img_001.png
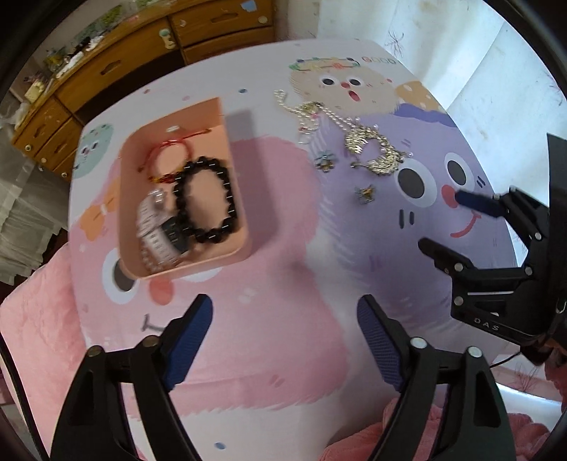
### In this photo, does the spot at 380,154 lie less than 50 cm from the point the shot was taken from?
Yes.

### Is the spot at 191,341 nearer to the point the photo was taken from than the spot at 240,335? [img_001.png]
Yes.

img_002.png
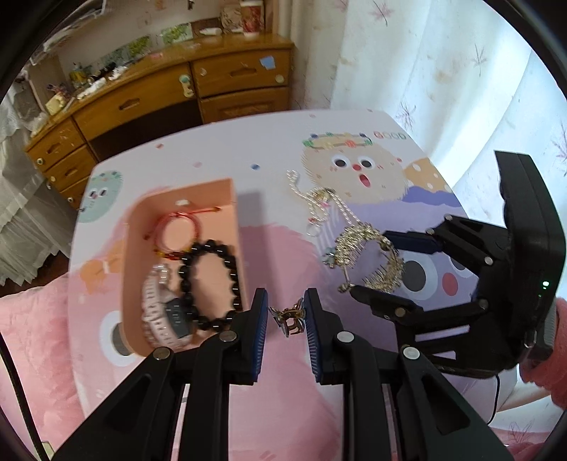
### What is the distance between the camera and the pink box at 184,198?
About 23.6 cm.

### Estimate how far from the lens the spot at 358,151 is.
About 32.8 cm.

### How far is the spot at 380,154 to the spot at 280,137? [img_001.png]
About 12.3 cm.

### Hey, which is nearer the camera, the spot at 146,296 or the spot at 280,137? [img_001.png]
The spot at 146,296.

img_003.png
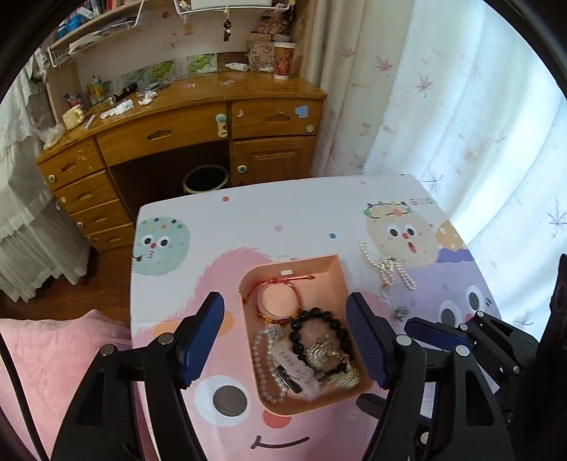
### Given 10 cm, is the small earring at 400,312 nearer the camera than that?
No.

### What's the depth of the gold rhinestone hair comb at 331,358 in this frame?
About 23.0 cm.

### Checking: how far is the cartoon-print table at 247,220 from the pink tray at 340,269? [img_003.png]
About 17.2 cm.

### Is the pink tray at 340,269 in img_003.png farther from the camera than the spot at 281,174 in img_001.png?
Yes.

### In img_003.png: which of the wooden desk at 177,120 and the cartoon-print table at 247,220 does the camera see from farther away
The wooden desk.

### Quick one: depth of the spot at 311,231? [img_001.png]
About 21.4 cm.

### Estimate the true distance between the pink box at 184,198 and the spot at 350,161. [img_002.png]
About 24.6 cm.

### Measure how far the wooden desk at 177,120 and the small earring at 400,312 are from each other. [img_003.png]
About 77.4 cm.

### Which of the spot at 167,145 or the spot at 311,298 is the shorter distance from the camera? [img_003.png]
The spot at 311,298.

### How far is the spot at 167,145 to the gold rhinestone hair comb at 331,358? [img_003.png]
About 76.6 cm.

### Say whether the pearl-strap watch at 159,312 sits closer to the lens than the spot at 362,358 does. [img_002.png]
No.

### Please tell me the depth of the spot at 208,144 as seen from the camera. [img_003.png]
About 68.5 cm.

